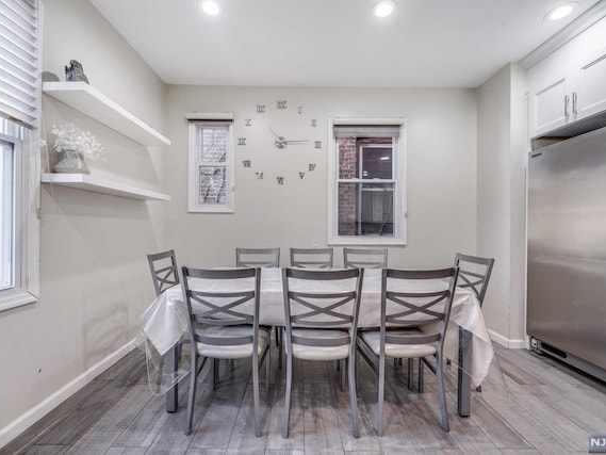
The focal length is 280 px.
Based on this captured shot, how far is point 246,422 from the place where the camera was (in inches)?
67.1

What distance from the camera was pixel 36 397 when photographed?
5.42 feet

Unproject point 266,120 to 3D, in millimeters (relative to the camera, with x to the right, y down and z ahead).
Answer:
(-427, -1239, 3286)

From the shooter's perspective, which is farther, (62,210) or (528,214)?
(528,214)

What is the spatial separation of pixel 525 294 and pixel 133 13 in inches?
165

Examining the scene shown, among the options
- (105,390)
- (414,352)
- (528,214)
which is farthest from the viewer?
(528,214)

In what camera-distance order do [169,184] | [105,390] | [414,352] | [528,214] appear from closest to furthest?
[414,352] < [105,390] < [528,214] < [169,184]

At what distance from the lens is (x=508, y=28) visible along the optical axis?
7.76ft

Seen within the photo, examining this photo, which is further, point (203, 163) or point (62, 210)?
point (203, 163)

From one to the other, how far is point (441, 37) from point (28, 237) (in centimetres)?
337

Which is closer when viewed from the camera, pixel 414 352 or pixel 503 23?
pixel 414 352

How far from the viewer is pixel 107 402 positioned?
1856 millimetres

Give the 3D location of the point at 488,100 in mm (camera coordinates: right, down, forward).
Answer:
(2040, -1400, 3175)

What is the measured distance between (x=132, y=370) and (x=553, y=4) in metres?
4.26

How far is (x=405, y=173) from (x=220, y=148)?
2.19 meters

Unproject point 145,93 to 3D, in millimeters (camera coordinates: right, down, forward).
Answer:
(-1601, -1359, 2834)

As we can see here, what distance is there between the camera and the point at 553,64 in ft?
8.34

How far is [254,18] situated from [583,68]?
103 inches

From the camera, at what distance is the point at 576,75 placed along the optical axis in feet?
7.63

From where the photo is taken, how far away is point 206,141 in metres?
3.33

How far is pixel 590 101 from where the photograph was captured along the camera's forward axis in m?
2.22

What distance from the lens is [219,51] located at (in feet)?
8.70

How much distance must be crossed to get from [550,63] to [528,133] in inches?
23.4
